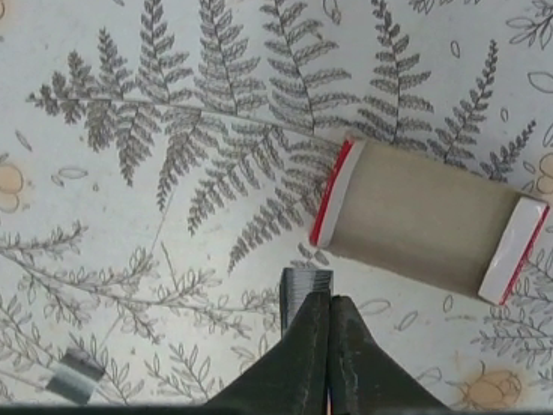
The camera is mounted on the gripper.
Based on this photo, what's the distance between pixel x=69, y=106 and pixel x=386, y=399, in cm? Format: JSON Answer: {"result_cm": 15.1}
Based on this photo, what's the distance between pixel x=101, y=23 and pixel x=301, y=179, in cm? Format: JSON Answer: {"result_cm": 7.7}
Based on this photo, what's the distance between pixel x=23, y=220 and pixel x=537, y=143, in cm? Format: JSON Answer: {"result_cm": 17.1}
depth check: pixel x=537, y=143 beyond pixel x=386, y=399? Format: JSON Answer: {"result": true}
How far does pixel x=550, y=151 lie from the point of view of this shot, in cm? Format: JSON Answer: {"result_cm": 18.2}
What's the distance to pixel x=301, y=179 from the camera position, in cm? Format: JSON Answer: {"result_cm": 19.2}
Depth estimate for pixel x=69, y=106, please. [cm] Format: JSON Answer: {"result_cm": 19.4}
